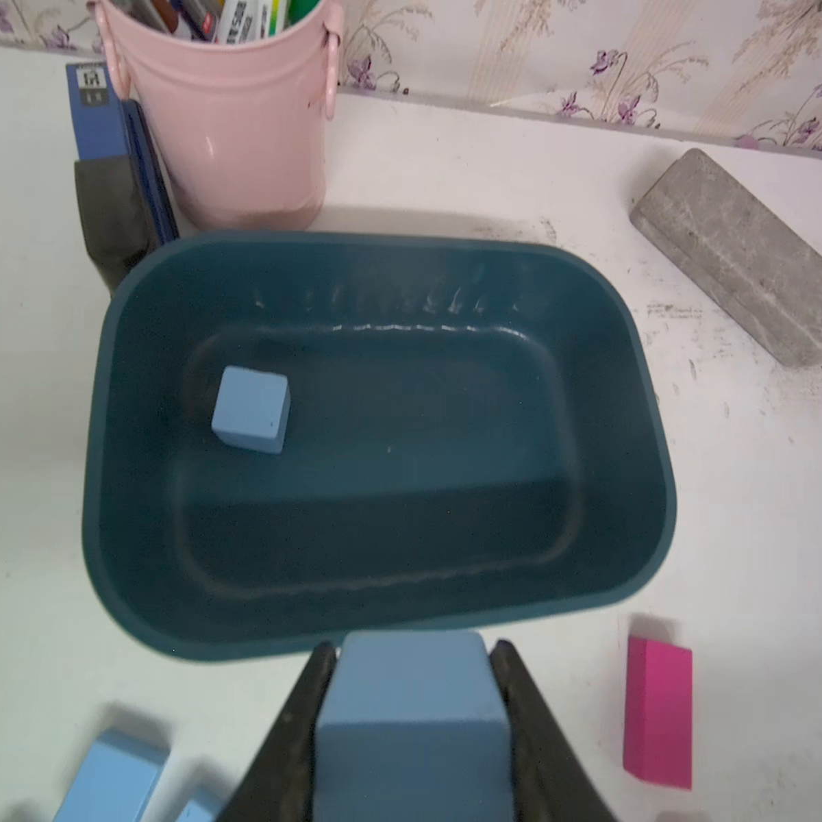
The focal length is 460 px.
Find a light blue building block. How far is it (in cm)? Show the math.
Pixel: (248, 423)
Endpoints: (216, 402), (287, 416)
Size in pixels = √((287 − 216)² + (416 − 402)²) = 72 px
Physical size ≈ 3.3 cm
Depth = focal length × physical size ÷ size in pixels = 460 × 3.3 ÷ 72 = 21.1 cm
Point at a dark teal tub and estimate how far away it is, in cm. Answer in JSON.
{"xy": [462, 492], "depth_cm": 25.6}
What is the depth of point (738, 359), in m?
0.33
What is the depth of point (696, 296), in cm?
33.7
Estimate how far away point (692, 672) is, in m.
0.24
